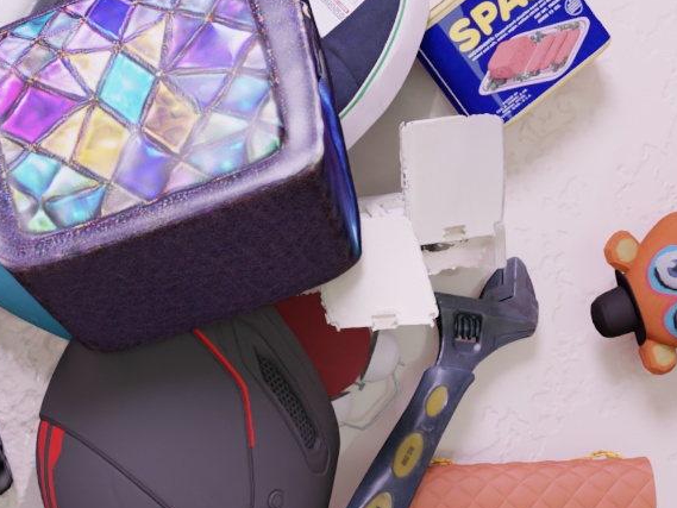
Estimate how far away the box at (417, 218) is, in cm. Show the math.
Edges: (412, 120), (411, 326)
Actual span ≈ 12.5 cm
Span in pixels = √((412 − 411)² + (326 − 120)²) = 206 px
Focal length ≈ 1090 px
Distance = focal length × actual span ÷ span in pixels = 1090 × 12.5 ÷ 206 = 66.1 cm
